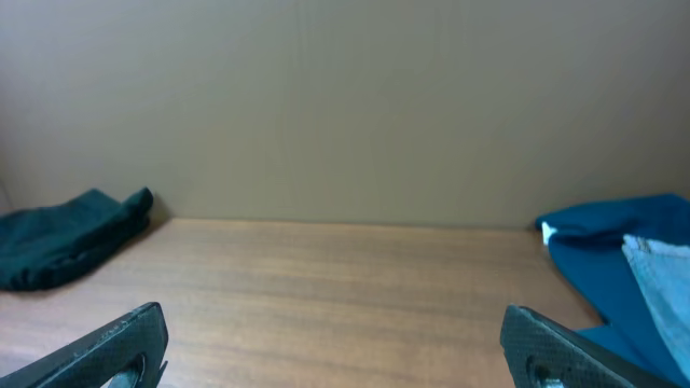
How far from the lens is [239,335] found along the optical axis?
410 millimetres

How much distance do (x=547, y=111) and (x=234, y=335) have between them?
0.53 m

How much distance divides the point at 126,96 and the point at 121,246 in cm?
28.9

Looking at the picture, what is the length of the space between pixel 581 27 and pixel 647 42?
8.4cm

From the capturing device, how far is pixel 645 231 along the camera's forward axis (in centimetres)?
47.2

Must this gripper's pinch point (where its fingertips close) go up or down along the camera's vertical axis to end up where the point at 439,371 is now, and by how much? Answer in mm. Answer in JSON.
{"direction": "down", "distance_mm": 142}

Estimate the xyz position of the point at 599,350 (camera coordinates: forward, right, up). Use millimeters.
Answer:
(67, 50, -31)

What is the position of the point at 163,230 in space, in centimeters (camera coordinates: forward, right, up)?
(71.0, -36.3, -7.6)

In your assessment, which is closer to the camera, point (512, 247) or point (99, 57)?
point (512, 247)

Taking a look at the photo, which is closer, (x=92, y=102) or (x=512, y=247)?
(x=512, y=247)

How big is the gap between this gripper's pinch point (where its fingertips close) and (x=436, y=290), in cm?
40.0

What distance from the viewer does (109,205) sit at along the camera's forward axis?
75.8 centimetres

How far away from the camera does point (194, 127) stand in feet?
2.18

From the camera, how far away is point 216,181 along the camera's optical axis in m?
0.70

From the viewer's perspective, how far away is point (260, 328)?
0.42m

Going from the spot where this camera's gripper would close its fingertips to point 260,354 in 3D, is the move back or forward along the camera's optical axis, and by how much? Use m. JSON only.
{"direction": "forward", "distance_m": 0.286}

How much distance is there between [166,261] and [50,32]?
1.642 feet

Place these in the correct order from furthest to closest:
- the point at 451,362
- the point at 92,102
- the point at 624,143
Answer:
1. the point at 92,102
2. the point at 624,143
3. the point at 451,362

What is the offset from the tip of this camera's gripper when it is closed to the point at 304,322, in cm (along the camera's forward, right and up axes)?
(32.8, -4.5, -12.2)

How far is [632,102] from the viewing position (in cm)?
49.0

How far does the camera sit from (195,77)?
0.62 metres

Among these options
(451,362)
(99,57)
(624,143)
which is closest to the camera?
(451,362)

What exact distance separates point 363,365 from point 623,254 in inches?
14.82

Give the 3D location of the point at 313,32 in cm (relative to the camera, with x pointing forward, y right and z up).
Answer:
(55.0, -4.5, 25.2)

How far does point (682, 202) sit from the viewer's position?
0.49m

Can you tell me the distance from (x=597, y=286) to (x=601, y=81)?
0.28 meters
